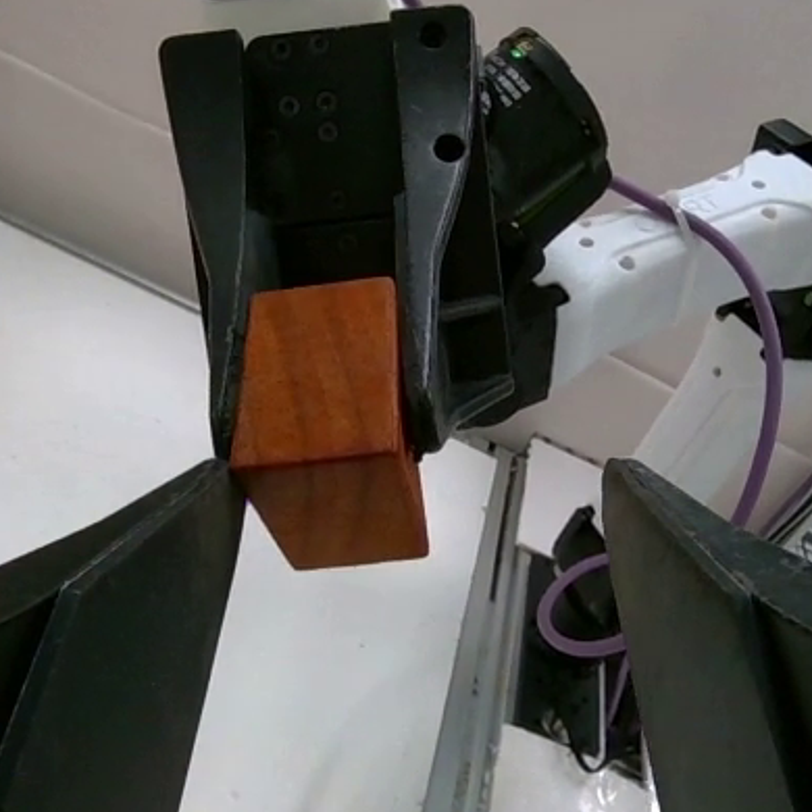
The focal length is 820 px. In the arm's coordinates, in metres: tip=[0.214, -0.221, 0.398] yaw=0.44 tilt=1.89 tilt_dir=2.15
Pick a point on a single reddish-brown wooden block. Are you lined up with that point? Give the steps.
Single reddish-brown wooden block: at (323, 419)
Where the gripper would land if it went straight down: (406, 495)
Gap right in the image: about -0.019 m
Gap up in the image: about -0.001 m
Image right, in the arm's axes = (cos(yaw), sin(yaw)) = (cos(0.44), sin(0.44)) = (0.905, 0.426)
Image up, in the arm's axes = (-sin(yaw), cos(yaw)) = (-0.426, 0.905)
Move = gap right * image right + gap up * image up = -0.019 * (0.905, 0.426) + (-0.001) * (-0.426, 0.905) = (-0.017, -0.009) m
Goal = tip + move = (0.214, -0.221) + (-0.017, -0.009) = (0.197, -0.230) m
Length of the move = sqrt((-0.017)^2 + (-0.009)^2) = 0.019 m
Lined up (within 0.02 m)? 0.019 < 0.02, so yes
